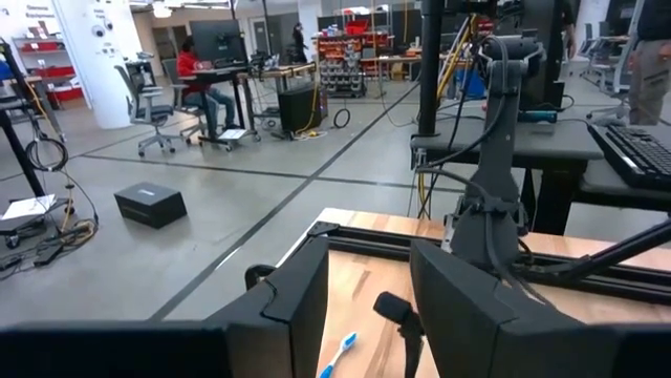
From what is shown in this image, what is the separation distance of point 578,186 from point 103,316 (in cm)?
220.3

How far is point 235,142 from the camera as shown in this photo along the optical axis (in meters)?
4.472

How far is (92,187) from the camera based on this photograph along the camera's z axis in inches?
134.99

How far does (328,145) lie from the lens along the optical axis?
4202 mm

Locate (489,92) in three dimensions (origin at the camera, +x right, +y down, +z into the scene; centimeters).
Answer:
(19.9, -13.1, 44.6)

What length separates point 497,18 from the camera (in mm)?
1010

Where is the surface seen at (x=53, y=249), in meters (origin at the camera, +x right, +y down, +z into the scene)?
(-2.038, 0.410, 2.405)

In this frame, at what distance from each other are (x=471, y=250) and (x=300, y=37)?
579.3 centimetres

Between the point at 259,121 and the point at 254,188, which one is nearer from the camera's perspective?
the point at 254,188

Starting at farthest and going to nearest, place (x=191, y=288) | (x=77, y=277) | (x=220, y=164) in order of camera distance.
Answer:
(x=220, y=164) > (x=77, y=277) > (x=191, y=288)

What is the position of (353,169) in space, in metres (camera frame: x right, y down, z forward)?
(0.155, -0.227, 3.448)

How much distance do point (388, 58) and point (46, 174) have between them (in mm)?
4873

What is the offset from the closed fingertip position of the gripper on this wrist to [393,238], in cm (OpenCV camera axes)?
(11.2, 8.4, 64.3)

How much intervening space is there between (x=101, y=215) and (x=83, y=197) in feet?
1.744

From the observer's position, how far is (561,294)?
1.922ft

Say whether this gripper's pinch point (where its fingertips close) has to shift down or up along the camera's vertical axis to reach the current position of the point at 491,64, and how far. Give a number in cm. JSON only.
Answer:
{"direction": "up", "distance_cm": 19.2}

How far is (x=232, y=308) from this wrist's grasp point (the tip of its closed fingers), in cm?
5.5

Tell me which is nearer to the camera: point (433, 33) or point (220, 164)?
point (433, 33)

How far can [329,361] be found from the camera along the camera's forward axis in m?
0.497

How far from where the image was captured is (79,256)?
7.690ft

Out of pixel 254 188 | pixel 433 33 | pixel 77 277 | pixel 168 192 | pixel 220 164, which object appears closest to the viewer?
pixel 433 33

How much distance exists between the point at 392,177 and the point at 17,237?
304.0 centimetres

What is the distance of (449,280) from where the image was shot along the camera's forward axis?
0.076 meters

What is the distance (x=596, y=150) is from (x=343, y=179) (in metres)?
2.523

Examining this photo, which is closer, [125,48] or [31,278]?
[31,278]

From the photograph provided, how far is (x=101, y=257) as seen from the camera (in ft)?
7.593

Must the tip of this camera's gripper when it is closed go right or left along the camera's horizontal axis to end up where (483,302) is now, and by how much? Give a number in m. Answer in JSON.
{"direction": "right", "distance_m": 0.018}
